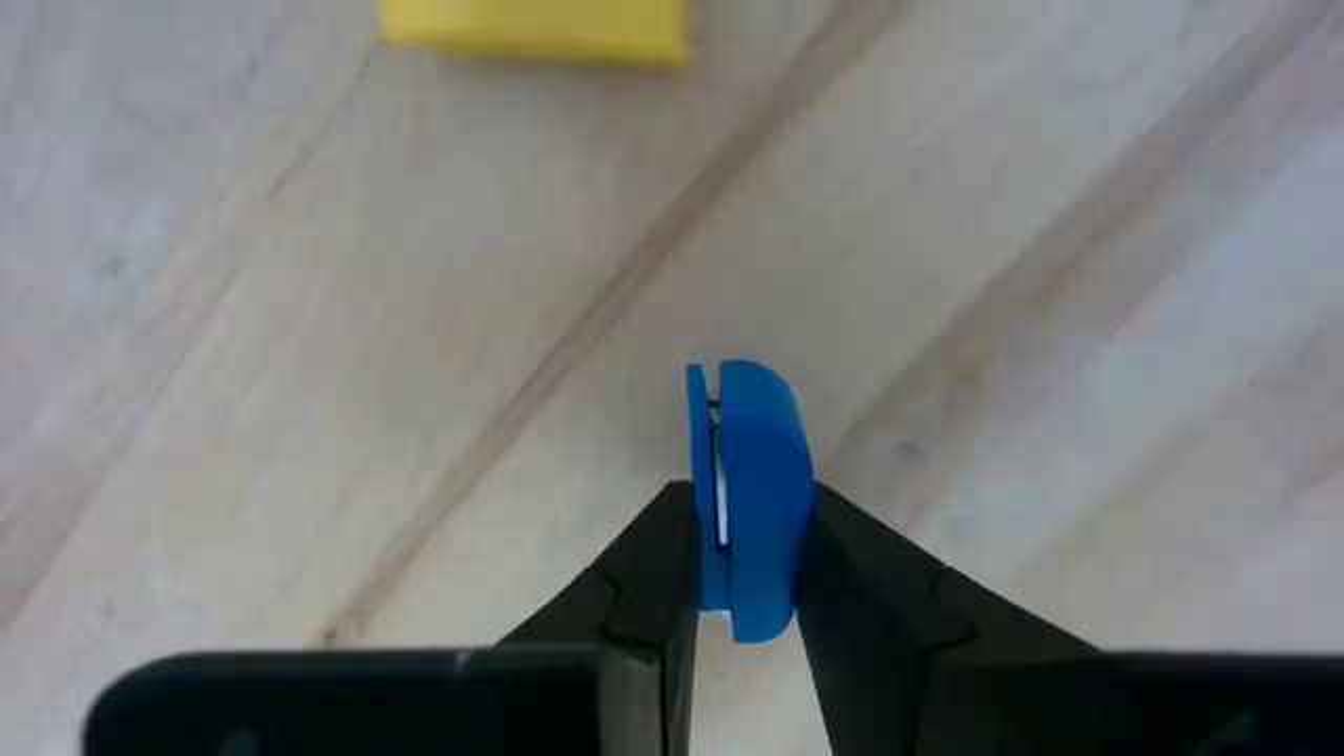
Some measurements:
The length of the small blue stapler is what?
About 0.041 meters
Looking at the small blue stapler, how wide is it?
About 0.017 meters
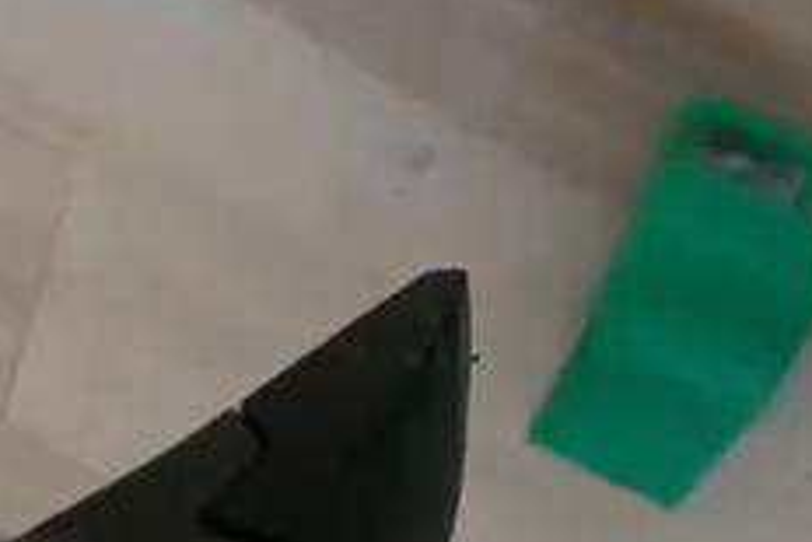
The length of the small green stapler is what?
About 0.039 meters
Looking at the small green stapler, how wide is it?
About 0.017 meters
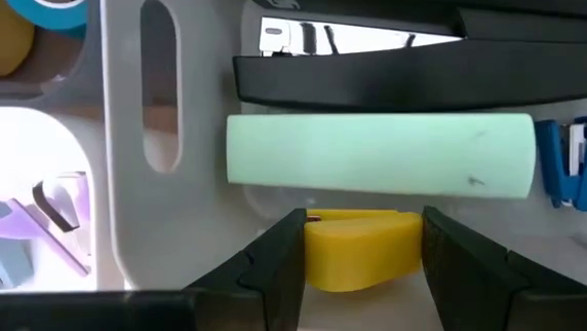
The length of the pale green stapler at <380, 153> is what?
About 0.112 meters
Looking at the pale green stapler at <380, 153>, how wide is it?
About 0.027 meters
